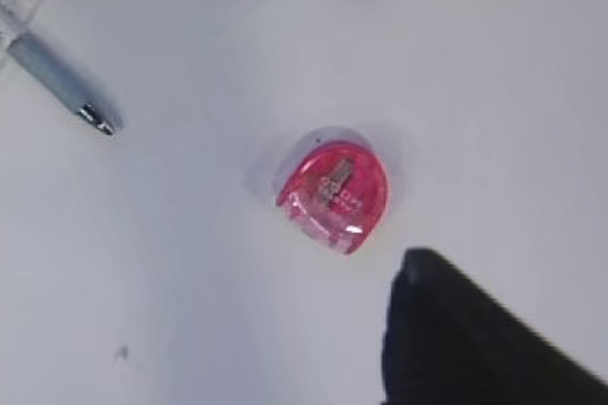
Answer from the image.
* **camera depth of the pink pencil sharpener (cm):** 33.7
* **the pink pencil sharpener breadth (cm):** 4.2
